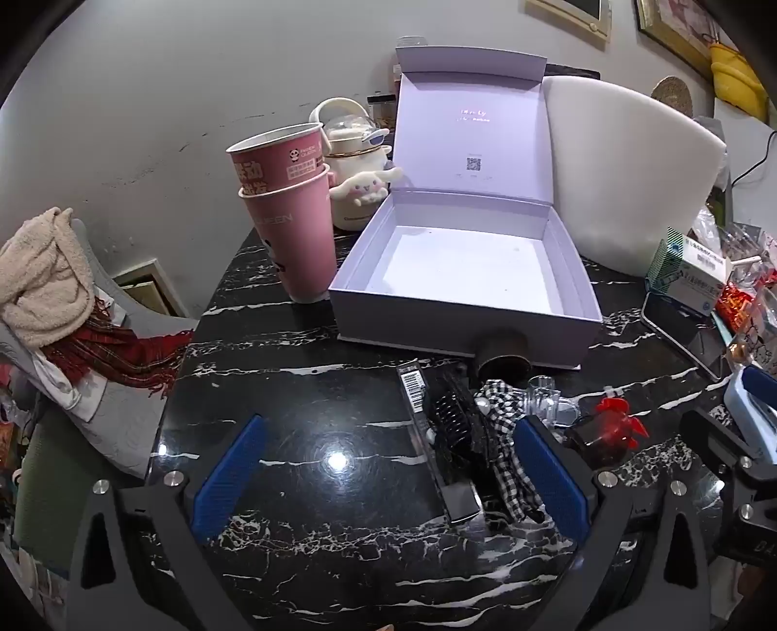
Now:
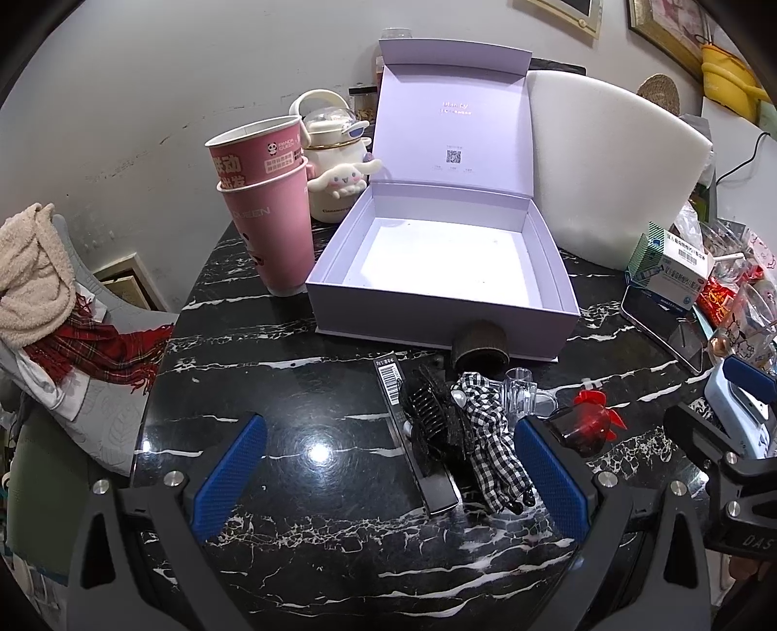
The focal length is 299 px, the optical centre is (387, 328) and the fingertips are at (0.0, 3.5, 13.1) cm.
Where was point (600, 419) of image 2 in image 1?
[622, 426]
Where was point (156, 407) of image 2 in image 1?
[174, 411]
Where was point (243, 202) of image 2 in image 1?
[265, 208]
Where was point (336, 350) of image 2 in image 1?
[358, 357]
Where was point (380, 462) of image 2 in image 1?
[401, 470]
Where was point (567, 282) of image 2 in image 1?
[589, 289]
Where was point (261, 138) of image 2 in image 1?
[282, 144]
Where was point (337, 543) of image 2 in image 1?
[355, 550]
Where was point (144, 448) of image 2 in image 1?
[160, 451]
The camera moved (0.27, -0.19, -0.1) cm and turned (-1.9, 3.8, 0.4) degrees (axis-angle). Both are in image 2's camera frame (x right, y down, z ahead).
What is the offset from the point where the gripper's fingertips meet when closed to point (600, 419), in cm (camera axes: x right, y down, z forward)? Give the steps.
Same point in image 1: (622, 426)
Lens distortion: too large to triangulate
Estimated depth: about 16.2 cm
Right of the camera: about 14.9 cm
Down from the camera: about 6.3 cm
From the fingertips = (right, down, depth) - fingertips = (14.9, 6.3, 16.2) - (0.0, 3.5, 13.1) = (14.9, 2.8, 3.1) cm
Between the fingers? no
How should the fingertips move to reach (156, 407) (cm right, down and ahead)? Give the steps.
Same point in image 1: (174, 411)
Lens distortion: too large to triangulate
Estimated depth: about 21.7 cm
Right of the camera: about -22.3 cm
Down from the camera: about 7.6 cm
From the fingertips = (right, down, depth) - fingertips = (-22.3, 7.6, 21.7) - (0.0, 3.5, 13.1) = (-22.3, 4.1, 8.6) cm
Between the fingers? no
